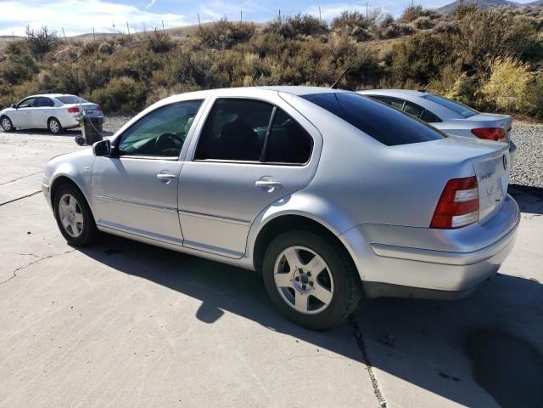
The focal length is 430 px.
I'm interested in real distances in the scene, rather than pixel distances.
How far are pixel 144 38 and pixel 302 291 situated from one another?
113 ft

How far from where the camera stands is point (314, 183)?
2.88m

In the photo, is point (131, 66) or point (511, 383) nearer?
point (511, 383)

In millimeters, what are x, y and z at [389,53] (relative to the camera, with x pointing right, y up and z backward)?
(5744, 7320, -21141)

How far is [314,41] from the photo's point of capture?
2517 centimetres

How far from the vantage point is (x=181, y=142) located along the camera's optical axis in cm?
378

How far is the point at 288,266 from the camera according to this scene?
3193mm

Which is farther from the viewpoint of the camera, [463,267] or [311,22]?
[311,22]

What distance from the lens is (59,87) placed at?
24.7 metres

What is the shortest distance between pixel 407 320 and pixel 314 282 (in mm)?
863

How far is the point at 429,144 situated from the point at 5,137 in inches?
642

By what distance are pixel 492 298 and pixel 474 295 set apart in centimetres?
13

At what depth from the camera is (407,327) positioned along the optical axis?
10.5 ft

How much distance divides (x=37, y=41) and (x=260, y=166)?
42.4 m

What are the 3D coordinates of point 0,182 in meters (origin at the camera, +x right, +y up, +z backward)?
(-5.10, 0.41, -8.14)

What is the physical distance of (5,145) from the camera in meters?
13.0

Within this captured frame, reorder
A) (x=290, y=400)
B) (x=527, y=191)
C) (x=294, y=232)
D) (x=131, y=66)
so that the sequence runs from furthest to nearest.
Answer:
(x=131, y=66)
(x=527, y=191)
(x=294, y=232)
(x=290, y=400)

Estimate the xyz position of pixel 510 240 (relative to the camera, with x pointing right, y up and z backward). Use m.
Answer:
(1.60, -0.25, -2.91)

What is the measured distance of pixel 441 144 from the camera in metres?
3.03

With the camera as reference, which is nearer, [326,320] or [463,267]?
[463,267]

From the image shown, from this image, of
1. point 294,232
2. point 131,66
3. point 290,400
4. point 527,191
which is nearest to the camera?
point 290,400

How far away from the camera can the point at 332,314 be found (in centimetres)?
297

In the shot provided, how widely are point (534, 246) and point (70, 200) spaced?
4.97 metres
